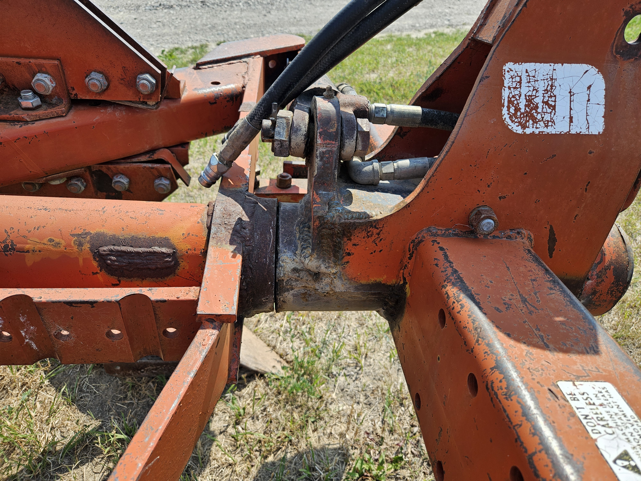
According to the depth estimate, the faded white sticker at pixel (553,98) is 28.5 inches from the camera.
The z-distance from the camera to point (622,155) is 28.7 inches.
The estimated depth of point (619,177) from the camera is 29.0 inches.
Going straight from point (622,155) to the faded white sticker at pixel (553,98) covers 4.2 inches.
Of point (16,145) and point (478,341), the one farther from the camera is point (16,145).
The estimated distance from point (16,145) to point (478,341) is 28.6 inches.
